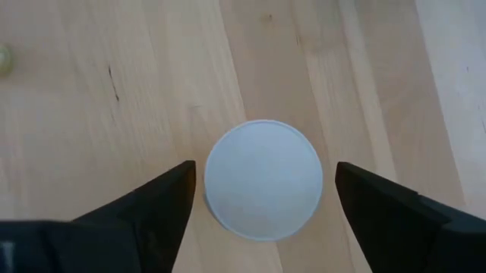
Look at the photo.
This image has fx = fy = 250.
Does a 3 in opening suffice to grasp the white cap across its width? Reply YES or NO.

YES

